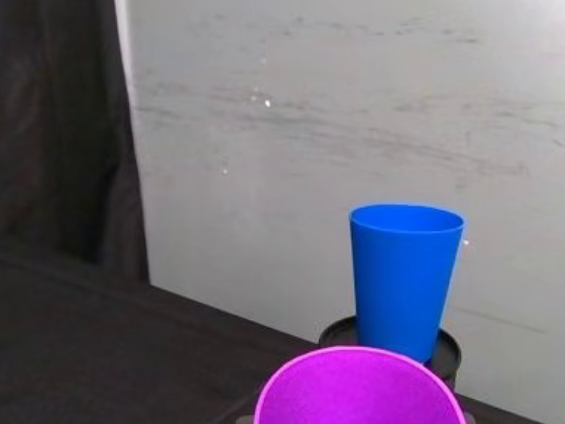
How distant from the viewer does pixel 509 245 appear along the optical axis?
2.247ft

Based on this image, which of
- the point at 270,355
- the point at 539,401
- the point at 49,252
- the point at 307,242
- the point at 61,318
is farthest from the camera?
the point at 307,242

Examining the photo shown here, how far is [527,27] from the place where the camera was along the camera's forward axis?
627 millimetres

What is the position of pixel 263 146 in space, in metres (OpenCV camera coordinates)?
(-0.028, -0.099, 0.895)

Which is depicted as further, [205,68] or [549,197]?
[205,68]

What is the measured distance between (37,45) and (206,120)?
0.27 m

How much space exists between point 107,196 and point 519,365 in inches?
28.68

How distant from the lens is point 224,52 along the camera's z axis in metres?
0.90

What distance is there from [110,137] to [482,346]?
696 millimetres

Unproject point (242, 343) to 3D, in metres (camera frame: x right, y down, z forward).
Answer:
(-0.037, 0.123, 0.542)

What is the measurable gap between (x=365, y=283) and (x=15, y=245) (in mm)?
616

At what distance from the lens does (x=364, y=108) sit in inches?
30.39

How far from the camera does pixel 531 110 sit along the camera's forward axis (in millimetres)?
639

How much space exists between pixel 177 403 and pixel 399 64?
489 mm

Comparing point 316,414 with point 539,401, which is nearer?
point 316,414

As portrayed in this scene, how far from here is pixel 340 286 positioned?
2.821 feet

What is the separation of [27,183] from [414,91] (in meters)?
0.60

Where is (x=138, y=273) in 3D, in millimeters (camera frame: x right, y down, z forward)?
(-272, 118, 1119)

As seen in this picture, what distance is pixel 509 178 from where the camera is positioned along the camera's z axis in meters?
0.67

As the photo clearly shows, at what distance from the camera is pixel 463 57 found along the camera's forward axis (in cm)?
67.6

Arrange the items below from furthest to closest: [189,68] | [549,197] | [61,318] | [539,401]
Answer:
[189,68] → [539,401] → [549,197] → [61,318]

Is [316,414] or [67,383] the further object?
[67,383]

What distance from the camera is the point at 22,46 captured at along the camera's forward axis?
0.89m
